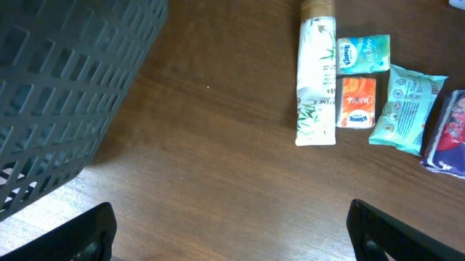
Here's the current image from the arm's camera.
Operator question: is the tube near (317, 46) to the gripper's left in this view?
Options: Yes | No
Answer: No
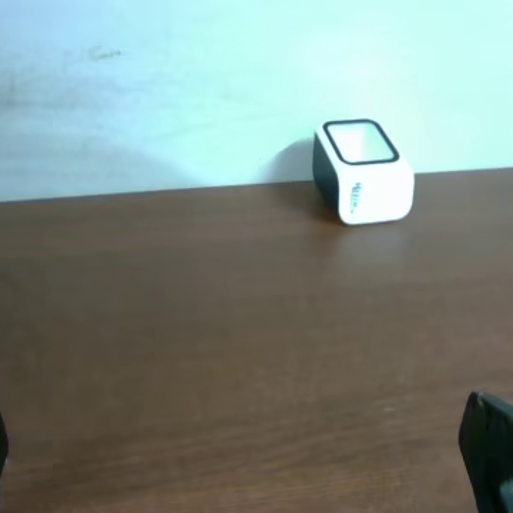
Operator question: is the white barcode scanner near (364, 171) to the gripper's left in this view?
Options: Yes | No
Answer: No
